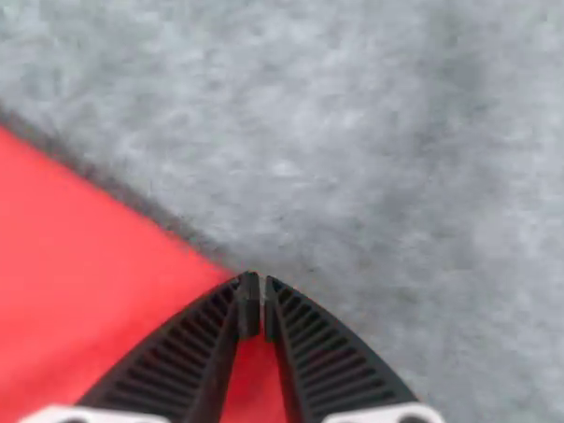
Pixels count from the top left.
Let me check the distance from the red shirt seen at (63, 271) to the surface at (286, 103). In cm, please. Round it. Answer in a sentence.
In the real scene, the red shirt seen at (63, 271) and the surface at (286, 103) are separated by 8cm, point to point.
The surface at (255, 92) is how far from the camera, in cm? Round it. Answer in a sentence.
The surface at (255, 92) has a depth from the camera of 13cm.
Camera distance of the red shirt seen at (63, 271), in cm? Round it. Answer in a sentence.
The red shirt seen at (63, 271) lies at roughly 11cm from the camera.
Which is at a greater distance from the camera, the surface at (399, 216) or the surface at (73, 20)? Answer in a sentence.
Of the surface at (399, 216) and the surface at (73, 20), the one with the larger depth is the surface at (399, 216).
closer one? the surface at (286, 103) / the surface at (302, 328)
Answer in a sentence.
Of the surface at (286, 103) and the surface at (302, 328), the camera is closer to the surface at (302, 328).
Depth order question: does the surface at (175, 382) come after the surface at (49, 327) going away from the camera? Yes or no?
no
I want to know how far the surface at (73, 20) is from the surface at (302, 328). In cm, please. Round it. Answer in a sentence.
Between the surface at (73, 20) and the surface at (302, 328), the distance is 10cm.
